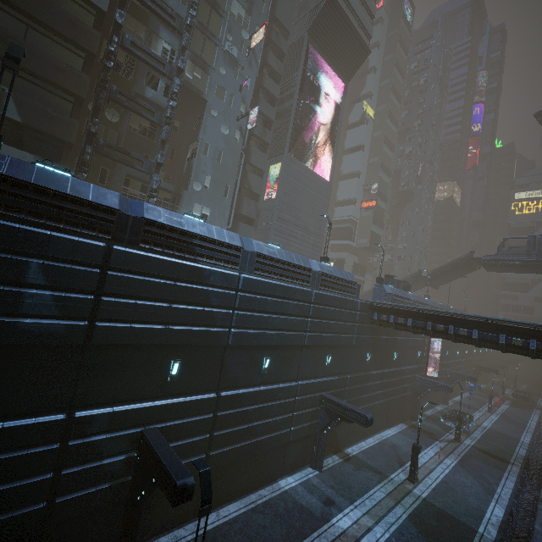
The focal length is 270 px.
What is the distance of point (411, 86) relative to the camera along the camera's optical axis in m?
72.4

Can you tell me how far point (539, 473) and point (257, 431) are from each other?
23.2m

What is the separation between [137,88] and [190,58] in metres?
6.31

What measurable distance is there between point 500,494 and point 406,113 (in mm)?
80639

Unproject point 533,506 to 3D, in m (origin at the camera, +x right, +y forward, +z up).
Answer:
(16.33, 16.83, -14.65)

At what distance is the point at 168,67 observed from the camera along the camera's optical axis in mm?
21281

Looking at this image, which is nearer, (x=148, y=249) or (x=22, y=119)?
(x=148, y=249)

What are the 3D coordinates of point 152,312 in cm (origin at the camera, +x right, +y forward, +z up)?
(-478, 1097, -166)

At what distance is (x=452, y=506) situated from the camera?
17062mm

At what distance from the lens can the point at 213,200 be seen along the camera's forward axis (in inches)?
1050

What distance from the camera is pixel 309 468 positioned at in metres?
18.4

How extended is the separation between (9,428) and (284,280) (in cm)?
1356

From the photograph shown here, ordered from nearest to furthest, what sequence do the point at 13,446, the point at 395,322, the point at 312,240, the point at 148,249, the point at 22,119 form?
1. the point at 13,446
2. the point at 148,249
3. the point at 22,119
4. the point at 395,322
5. the point at 312,240

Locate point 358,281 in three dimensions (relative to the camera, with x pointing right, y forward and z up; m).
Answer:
(19.17, 59.28, -2.32)

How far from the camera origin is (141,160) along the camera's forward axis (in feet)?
66.9

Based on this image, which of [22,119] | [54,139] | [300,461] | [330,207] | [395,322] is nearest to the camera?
[22,119]

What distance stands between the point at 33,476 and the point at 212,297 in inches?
329

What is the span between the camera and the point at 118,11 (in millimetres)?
18609

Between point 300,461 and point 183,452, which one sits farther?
point 300,461

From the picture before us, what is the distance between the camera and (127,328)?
10.4m

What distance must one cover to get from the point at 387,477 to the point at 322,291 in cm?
1375

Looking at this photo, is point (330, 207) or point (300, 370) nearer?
point (300, 370)

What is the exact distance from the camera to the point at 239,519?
1337cm
